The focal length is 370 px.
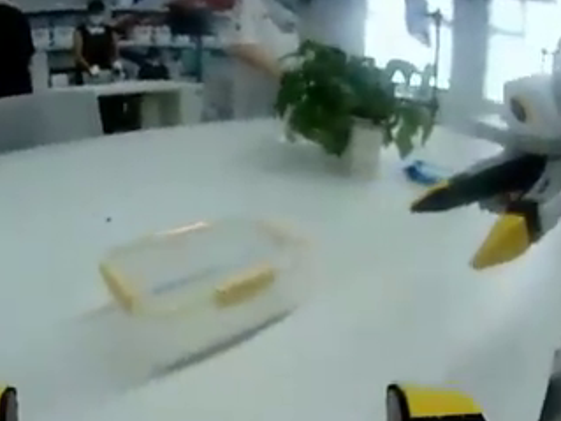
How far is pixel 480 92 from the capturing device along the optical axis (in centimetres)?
426.3

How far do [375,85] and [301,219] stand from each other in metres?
0.385

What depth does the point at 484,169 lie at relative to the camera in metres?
0.325

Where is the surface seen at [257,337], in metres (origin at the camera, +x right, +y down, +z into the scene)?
(-0.018, 0.116, 0.330)

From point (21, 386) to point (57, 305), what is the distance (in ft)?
0.368

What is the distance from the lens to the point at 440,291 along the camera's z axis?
0.433 m

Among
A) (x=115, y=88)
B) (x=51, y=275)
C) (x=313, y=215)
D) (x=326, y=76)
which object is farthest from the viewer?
(x=115, y=88)

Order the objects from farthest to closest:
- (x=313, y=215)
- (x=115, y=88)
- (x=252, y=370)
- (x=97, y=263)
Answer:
(x=115, y=88) → (x=313, y=215) → (x=97, y=263) → (x=252, y=370)

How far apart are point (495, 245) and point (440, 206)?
121mm

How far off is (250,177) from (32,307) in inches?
20.42

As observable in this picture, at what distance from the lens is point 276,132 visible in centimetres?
124.0

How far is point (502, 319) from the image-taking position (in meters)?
0.384

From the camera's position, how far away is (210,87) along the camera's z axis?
223.2 centimetres

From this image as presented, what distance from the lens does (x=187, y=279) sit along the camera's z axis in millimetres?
402

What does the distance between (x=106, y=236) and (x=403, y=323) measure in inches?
15.24

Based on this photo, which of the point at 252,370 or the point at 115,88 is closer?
the point at 252,370

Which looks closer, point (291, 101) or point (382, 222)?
point (382, 222)

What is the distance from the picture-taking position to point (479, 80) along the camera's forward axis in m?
4.239

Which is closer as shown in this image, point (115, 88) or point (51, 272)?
point (51, 272)

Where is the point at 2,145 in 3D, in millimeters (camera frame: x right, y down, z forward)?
(-765, -191, 824)

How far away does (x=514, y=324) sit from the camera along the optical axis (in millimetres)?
375

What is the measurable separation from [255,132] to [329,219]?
0.689m

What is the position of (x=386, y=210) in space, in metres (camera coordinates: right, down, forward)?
(0.196, 0.000, 0.672)
